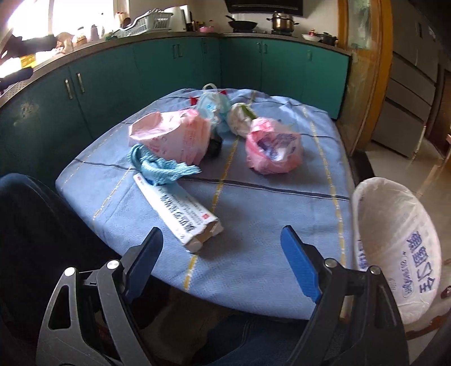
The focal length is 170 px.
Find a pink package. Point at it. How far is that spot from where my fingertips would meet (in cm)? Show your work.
Where the fingertips would meet: pixel (224, 230), depth ≈ 12.9 cm
Pink package: pixel (273, 146), depth ≈ 21.2 cm
Ahead = object depth - fingertip depth = 21.2 - 12.9 = 8.3 cm
Right of the fingertips ≈ 6.2 cm
Down from the fingertips ≈ -8.2 cm
Distance = √(ahead² + right² + down²) = √(8.3² + 6.2² + (-8.2)²) = 13.2 cm
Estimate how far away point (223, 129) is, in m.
0.297
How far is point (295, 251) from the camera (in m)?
0.085
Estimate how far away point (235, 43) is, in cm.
127.8
